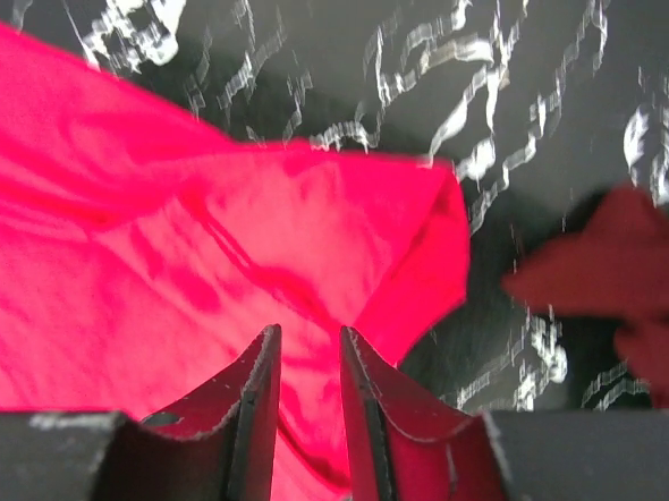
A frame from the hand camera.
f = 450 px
### Tool tip moves 20 cm along its heading. Still short of the cloth seen at column 126, row 244 afterwards? Return a boolean.
false

### Where is the cloth seen at column 126, row 244 left-right relative to the gripper fingers, and how far?
Roughly 11.9 cm left for the cloth seen at column 126, row 244.

